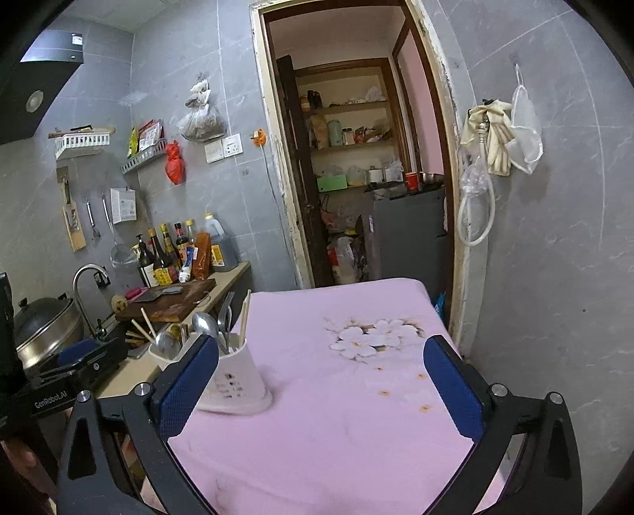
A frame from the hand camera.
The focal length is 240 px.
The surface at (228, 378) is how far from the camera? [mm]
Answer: Approx. 303 mm.
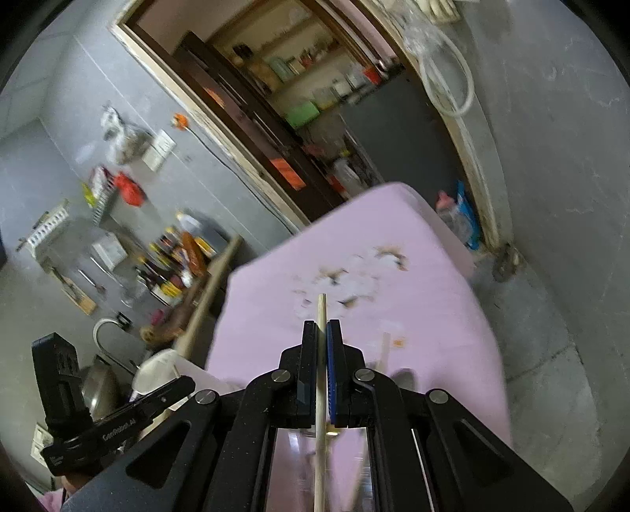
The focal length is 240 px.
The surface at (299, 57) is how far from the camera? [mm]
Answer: Approx. 1407 mm.
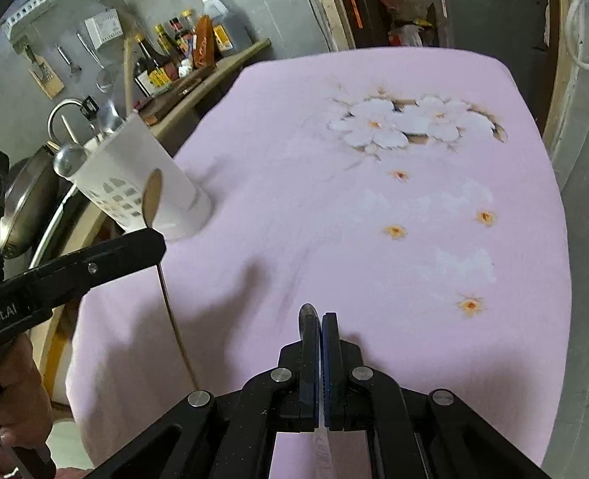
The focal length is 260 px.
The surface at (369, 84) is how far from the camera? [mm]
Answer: Approx. 297 mm.
